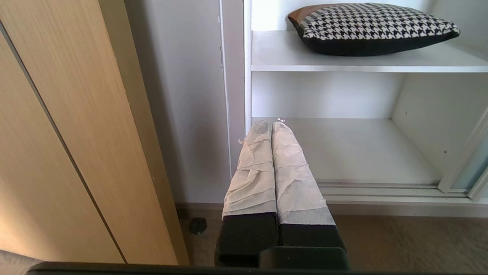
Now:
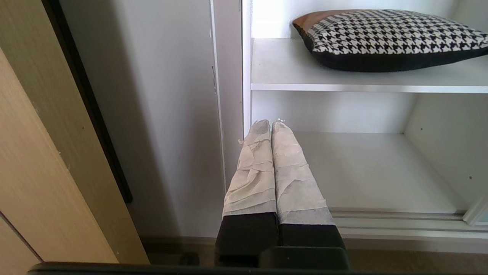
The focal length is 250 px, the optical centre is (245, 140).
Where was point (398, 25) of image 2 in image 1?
[375, 15]
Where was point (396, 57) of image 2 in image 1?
[373, 42]
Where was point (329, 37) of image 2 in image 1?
[317, 26]
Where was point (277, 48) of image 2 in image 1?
[274, 38]
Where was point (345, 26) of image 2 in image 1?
[331, 17]
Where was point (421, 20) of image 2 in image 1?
[395, 11]
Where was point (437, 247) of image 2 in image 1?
[415, 212]
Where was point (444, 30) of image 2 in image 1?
[413, 19]
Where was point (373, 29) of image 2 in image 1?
[354, 19]
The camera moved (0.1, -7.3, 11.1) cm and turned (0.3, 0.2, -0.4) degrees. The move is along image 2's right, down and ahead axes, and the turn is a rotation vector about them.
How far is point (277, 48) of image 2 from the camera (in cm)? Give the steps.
Same point in image 1: (274, 38)
Lens distortion: small
Without the rotation = (274, 38) rotated by (-0.3, -0.2, 0.4) degrees = (274, 40)
Disparity in y = 40 - 48 = -8 px, too small to triangulate
Depth ≈ 85.2 cm
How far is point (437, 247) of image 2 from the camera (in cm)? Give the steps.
Same point in image 1: (415, 212)
Lens distortion: small
Without the rotation = (415, 212) rotated by (-0.3, -0.2, 0.4) degrees = (413, 214)
Disparity in y = 214 - 247 = -33 px
Pixels from centre = 214 - 140 = 74 px
Depth = (focal length · move down - pixels from centre · move ahead) / disparity = (250 · (-7.3) - 74 · 11.1) / (-33) = (-1825 - 821.4) / (-33) = -2646.4 / (-33) = 80.2 cm
